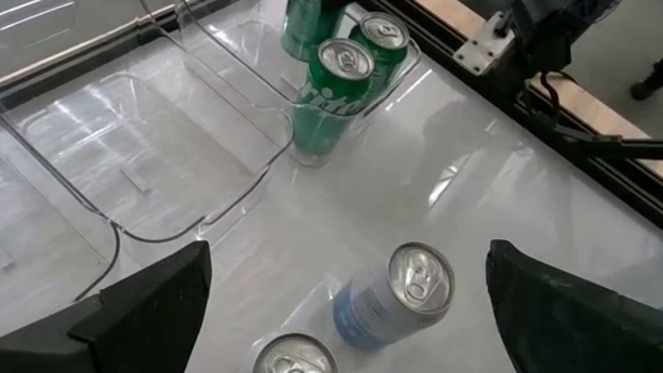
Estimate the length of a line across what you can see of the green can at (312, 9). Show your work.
Physical size ≈ 6.0 cm
Opposite edges: (286, 5), (342, 15)
Apparent size = √((342 - 286)² + (15 - 5)²) = 57 px
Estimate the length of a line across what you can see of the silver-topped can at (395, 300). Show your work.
Physical size ≈ 5.2 cm
Opposite edges: (376, 272), (416, 331)
Apparent size = √((416 - 376)² + (331 - 272)²) = 71 px
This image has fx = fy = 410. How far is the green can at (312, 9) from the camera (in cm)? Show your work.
Depth = focal length × physical size / apparent size = 410 × 6.0 / 57 = 43.2 cm
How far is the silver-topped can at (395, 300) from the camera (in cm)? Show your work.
Depth = focal length × physical size / apparent size = 410 × 5.2 / 71 = 30.0 cm
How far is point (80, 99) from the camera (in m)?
0.441
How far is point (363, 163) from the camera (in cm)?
49.5
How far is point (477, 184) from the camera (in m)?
0.523
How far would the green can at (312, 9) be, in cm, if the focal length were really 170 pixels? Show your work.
Depth = focal length × physical size / apparent size = 170 × 6.0 / 57 = 17.9 cm
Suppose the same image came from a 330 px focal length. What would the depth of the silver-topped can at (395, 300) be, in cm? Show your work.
Depth = focal length × physical size / apparent size = 330 × 5.2 / 71 = 24.2 cm
